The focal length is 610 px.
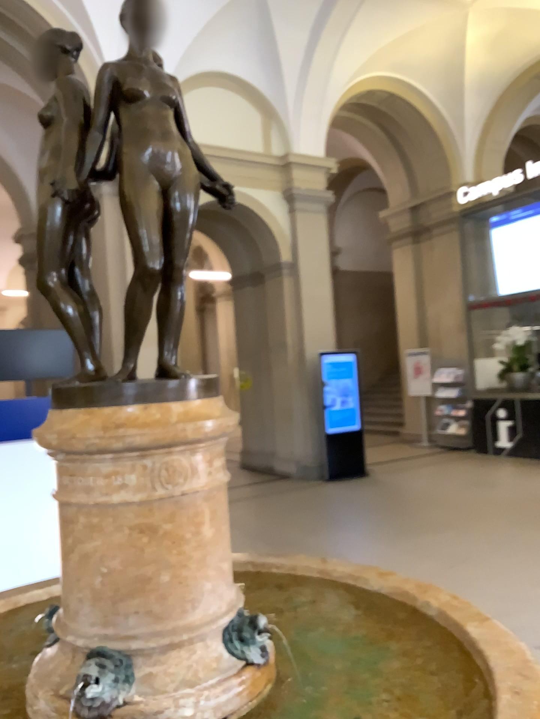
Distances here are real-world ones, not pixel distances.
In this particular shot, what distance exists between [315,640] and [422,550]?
3087 millimetres

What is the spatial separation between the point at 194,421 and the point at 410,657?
100cm

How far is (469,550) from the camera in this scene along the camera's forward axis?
4.73 m

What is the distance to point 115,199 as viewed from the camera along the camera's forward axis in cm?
149

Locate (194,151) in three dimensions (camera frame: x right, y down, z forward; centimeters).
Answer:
(-21, -55, 163)

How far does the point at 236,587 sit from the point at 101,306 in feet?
2.76

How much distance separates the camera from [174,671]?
4.60 ft

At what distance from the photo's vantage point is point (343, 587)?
226 centimetres

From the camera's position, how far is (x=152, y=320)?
1.53 m

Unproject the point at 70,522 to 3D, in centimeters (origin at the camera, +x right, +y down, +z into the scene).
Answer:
(-49, 40, 148)

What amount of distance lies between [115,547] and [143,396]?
1.19ft

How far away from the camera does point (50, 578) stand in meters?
2.49

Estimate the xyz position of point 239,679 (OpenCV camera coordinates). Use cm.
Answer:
(-8, 77, 145)

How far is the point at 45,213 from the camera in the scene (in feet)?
5.08

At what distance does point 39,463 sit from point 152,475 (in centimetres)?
351

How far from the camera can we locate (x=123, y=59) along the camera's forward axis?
1562mm

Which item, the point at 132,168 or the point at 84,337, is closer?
the point at 132,168

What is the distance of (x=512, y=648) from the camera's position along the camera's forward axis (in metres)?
1.55

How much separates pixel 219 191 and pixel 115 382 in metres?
0.64
